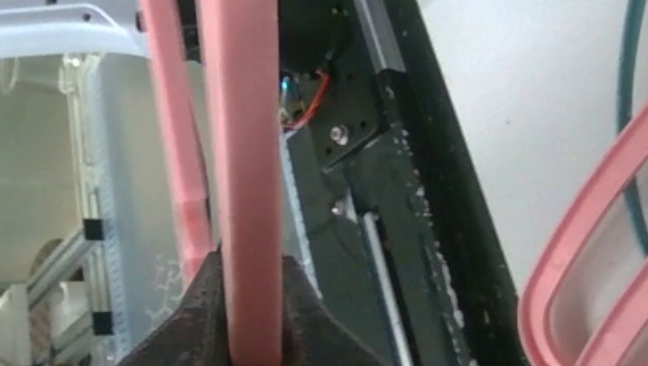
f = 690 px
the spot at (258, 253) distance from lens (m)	0.087
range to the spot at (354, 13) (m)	0.502
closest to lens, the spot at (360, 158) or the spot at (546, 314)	spot at (546, 314)
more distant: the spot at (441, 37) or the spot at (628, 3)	spot at (441, 37)
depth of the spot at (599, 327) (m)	0.327
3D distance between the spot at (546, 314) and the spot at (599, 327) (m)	0.034
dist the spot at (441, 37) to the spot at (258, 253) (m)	0.384
